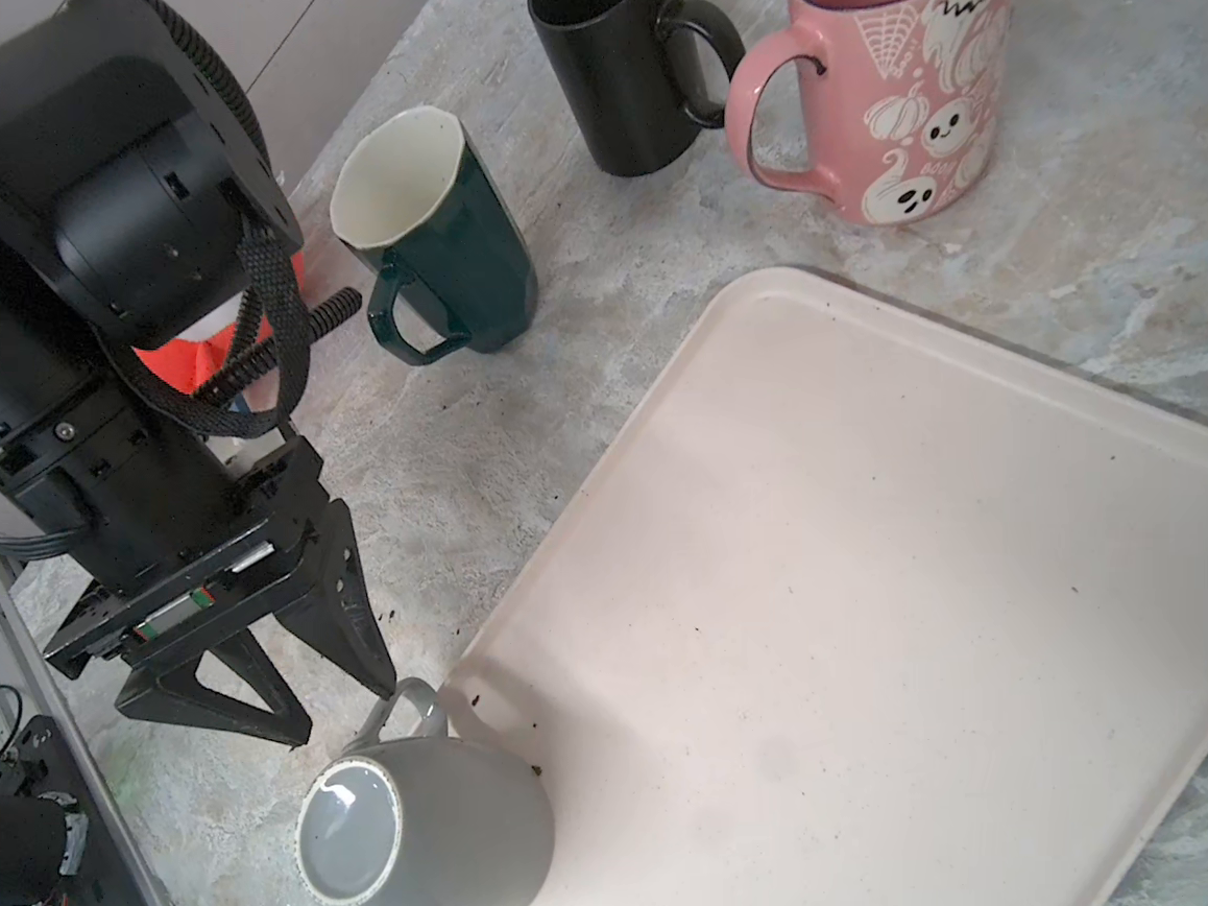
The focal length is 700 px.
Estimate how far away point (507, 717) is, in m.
0.37
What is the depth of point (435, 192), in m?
0.38
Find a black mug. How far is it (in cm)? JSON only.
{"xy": [619, 24], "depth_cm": 37.2}
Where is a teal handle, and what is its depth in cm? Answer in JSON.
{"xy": [396, 276], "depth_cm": 37.3}
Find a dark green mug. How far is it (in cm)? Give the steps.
Pixel: (417, 207)
Edges: (366, 263), (506, 209)
Apparent size = sqrt((506 - 366)**2 + (263 - 209)**2) = 150 px
Real size ~ 8.3 cm
Distance from the camera = focal length * real size / apparent size = 700 * 8.3 / 150 = 38.7 cm
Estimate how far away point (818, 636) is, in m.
0.32
